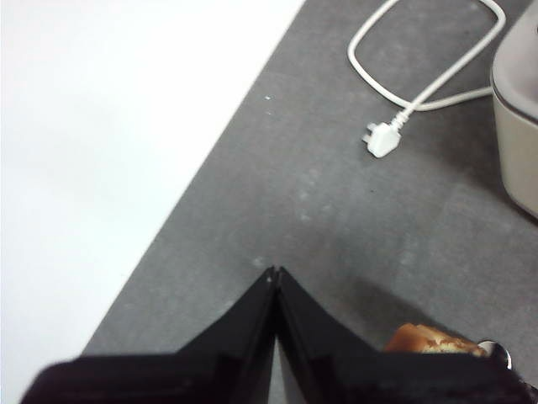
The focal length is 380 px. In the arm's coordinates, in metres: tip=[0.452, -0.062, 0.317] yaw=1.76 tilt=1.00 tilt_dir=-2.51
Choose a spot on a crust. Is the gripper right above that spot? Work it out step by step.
Crust: at (432, 340)
Going straight down, the gripper lands at: (464, 371)
Offset right in the picture ≈ 0.005 m (as if seen from straight overhead; perspective puts the point's pixel left of the landing spot)
Offset up in the picture ≈ 0.009 m
Picture right, in the arm's axes = (cos(yaw), sin(yaw)) = (cos(1.76), sin(1.76)) = (-0.188, 0.982)
Picture up, in the arm's axes = (-sin(yaw), cos(yaw)) = (-0.982, -0.188)
Move = offset right * picture right + offset up * picture up = 0.005 * (-0.188, 0.982) + 0.009 * (-0.982, -0.188) = (-0.010, 0.003) m
Goal = tip + move = (0.452, -0.062) + (-0.010, 0.003) = (0.442, -0.059) m
Length of the move = sqrt((-0.010)^2 + 0.003^2) = 0.010 m
Lined up (within 0.02 m)? 0.010 < 0.02, so yes
